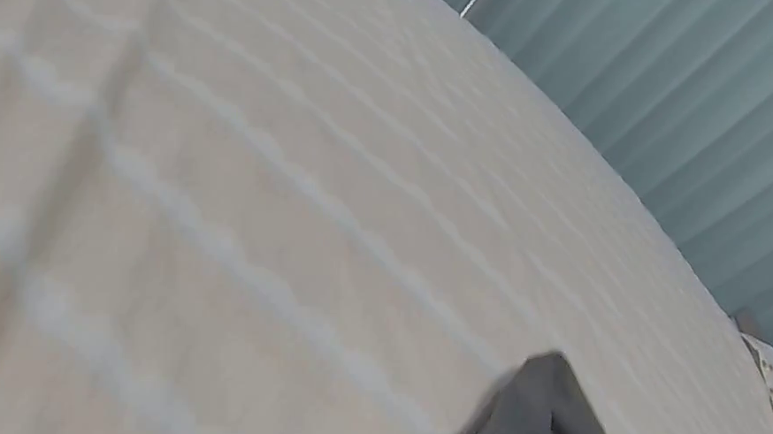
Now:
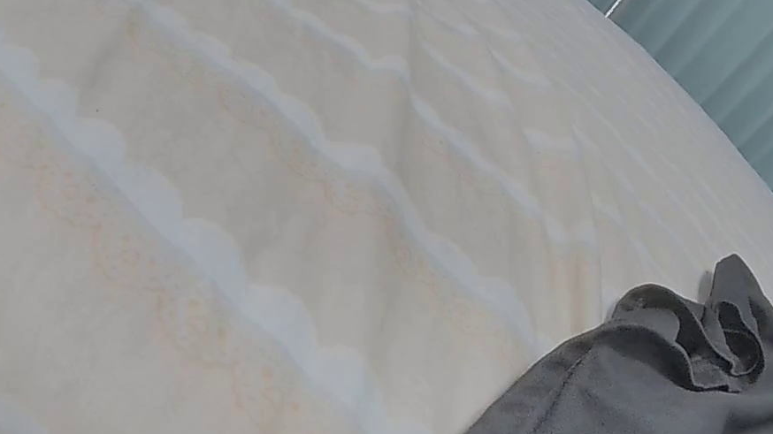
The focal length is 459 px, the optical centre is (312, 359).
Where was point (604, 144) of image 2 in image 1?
[206, 177]
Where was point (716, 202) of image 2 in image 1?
[502, 230]
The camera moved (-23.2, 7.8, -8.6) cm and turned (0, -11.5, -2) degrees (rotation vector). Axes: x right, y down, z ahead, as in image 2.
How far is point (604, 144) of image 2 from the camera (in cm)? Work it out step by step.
Match in image 1: (206, 177)
Lens distortion: too large to triangulate
Estimated depth ~ 30.1 cm
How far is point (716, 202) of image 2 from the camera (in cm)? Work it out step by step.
Match in image 1: (502, 230)
Lens distortion: too large to triangulate
Estimated depth ~ 40.2 cm
